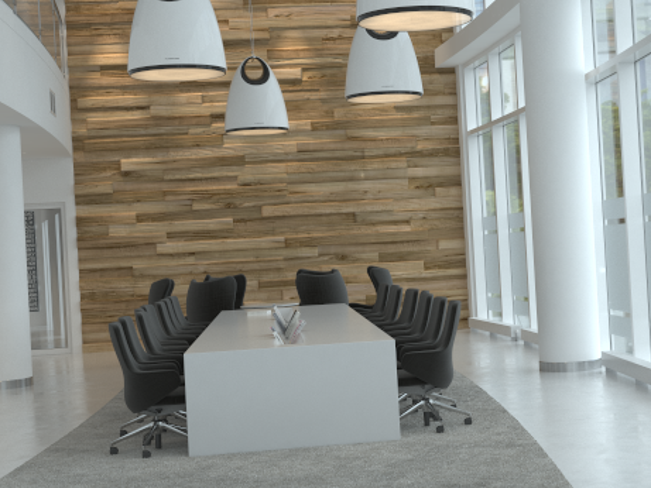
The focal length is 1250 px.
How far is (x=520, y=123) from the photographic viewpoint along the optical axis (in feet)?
55.6

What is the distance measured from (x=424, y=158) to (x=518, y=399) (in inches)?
386

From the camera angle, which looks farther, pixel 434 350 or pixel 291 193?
pixel 291 193

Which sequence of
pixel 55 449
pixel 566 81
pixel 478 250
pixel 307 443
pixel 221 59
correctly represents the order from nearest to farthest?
pixel 307 443 < pixel 55 449 < pixel 221 59 < pixel 566 81 < pixel 478 250

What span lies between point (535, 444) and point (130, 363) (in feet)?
9.69

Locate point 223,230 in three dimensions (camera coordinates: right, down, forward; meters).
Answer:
(-1.60, -0.22, 20.36)

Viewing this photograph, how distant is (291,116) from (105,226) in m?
3.41

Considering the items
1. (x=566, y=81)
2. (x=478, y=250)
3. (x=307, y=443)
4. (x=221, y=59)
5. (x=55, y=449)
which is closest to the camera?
(x=307, y=443)

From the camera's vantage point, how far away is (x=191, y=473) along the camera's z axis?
8.35m

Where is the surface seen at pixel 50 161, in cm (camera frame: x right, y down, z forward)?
(-429, -131, 2037)

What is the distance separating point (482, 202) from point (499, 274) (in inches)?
72.0

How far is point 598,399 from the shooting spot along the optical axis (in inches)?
417

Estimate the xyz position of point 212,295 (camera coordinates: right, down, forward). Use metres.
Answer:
(-1.40, 0.65, 16.05)

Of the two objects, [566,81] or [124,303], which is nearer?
[566,81]

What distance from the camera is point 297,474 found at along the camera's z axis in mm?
7992

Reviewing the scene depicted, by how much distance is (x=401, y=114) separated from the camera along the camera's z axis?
20370 millimetres

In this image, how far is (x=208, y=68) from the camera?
11338mm

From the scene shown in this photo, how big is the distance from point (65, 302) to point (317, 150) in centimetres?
464

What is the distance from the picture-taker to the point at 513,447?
8380 mm

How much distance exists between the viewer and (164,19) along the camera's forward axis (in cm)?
1126

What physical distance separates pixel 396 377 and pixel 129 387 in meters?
1.91

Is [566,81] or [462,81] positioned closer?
[566,81]

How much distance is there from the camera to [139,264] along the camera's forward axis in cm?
2034
